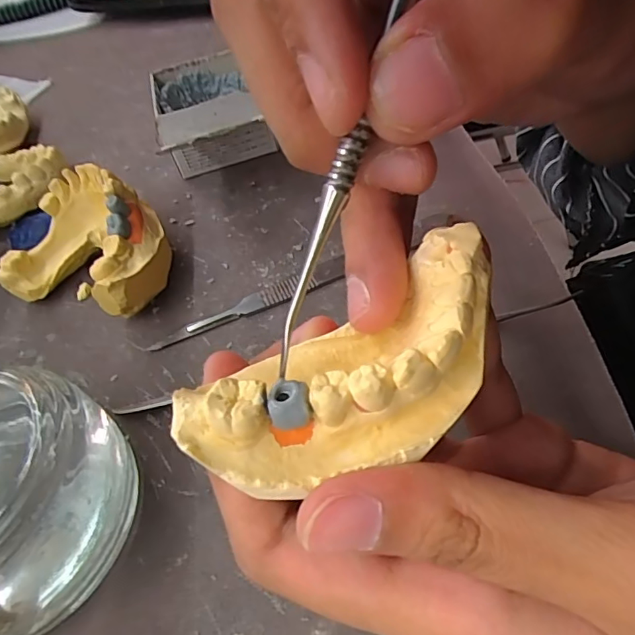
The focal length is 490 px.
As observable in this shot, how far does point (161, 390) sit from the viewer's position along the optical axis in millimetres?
187

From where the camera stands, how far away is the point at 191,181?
0.884ft

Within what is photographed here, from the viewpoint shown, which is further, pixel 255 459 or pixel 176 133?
pixel 176 133

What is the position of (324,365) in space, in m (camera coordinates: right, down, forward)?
(0.001, 0.010, 0.100)

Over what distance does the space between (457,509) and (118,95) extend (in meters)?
0.359

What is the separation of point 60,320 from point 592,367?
0.708 ft

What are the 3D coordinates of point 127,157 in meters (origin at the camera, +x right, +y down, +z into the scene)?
(-0.112, -0.094, 0.297)

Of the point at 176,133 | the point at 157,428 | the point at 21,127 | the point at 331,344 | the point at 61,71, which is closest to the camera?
the point at 331,344

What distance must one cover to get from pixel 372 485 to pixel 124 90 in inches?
13.98

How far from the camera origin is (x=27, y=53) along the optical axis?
0.422 meters

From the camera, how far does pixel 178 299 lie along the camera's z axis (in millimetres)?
217

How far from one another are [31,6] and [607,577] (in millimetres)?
604

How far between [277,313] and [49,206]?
4.51 inches

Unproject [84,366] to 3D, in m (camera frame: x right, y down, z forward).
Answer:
(-0.093, 0.020, 0.202)

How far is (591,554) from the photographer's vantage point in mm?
77

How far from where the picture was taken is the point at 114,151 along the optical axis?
0.991 feet

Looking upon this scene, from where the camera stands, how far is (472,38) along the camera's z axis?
0.225 feet

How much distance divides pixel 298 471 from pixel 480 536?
33mm

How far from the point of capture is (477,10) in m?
0.067

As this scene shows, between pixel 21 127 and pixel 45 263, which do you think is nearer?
pixel 45 263

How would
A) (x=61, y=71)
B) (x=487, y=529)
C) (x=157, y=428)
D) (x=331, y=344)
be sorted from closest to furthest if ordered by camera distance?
(x=487, y=529)
(x=331, y=344)
(x=157, y=428)
(x=61, y=71)

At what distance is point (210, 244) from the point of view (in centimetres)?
23.6

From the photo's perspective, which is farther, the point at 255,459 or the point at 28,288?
the point at 28,288
